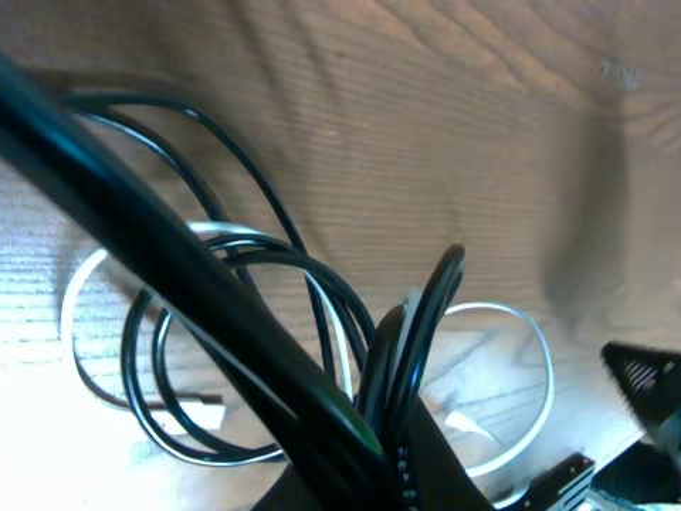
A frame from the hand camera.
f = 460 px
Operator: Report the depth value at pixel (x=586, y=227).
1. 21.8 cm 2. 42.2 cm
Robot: 2
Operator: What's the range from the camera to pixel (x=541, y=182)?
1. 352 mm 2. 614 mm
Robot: 1
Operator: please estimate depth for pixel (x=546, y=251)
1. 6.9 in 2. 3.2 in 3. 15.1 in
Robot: 3
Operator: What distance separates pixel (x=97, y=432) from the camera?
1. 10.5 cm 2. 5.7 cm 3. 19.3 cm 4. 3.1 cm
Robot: 3
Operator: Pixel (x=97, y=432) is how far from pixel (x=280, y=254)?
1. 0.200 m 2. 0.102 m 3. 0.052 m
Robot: 2
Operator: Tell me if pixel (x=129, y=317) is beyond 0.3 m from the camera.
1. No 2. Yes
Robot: 1
